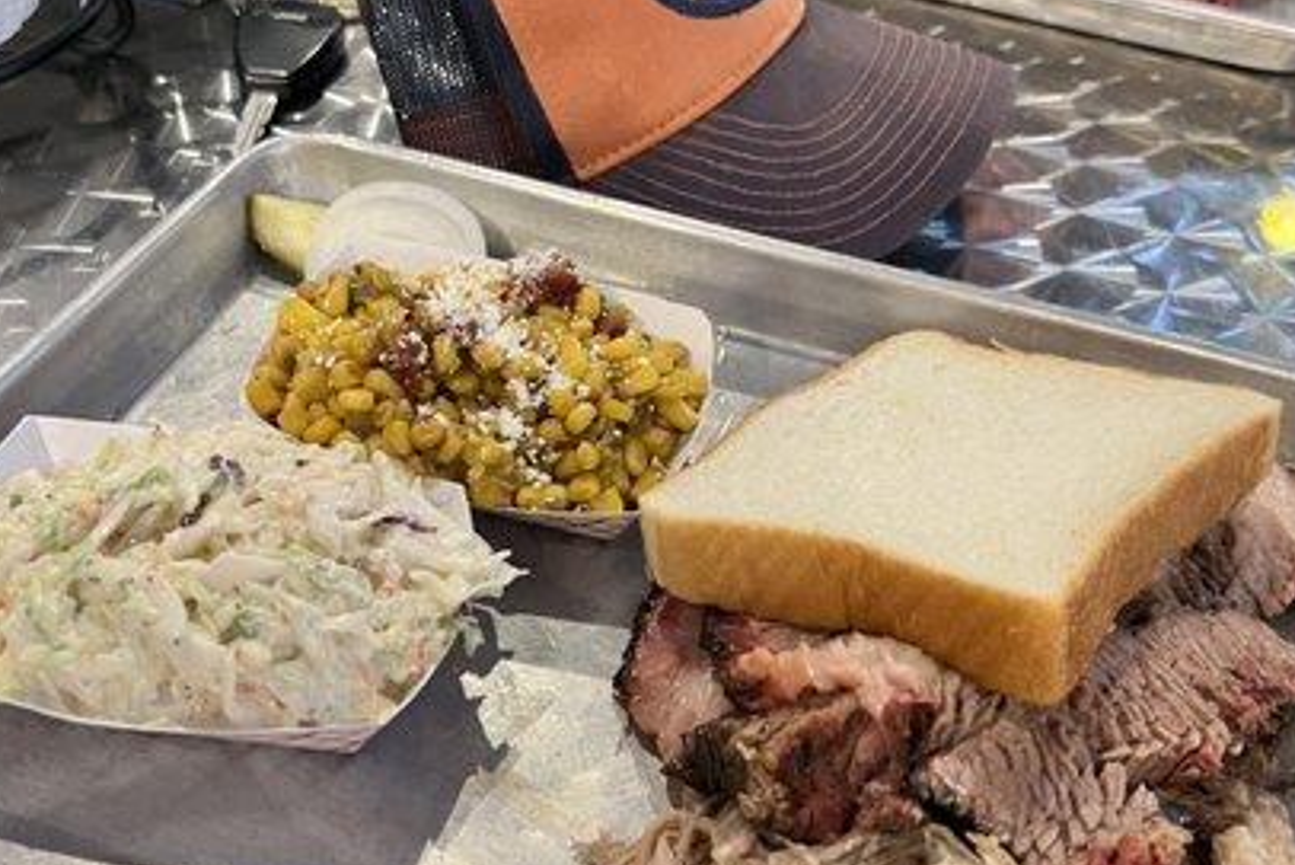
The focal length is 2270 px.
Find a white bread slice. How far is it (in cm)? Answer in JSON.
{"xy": [961, 499], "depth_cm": 53.1}
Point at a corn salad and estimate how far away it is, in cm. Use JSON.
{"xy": [483, 381], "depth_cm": 56.1}
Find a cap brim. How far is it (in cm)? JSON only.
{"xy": [830, 138], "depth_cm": 66.2}
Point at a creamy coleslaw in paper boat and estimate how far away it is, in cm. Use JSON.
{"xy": [186, 579], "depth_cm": 50.6}
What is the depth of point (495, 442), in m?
0.552
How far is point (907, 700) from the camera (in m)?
0.497
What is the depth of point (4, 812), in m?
0.512
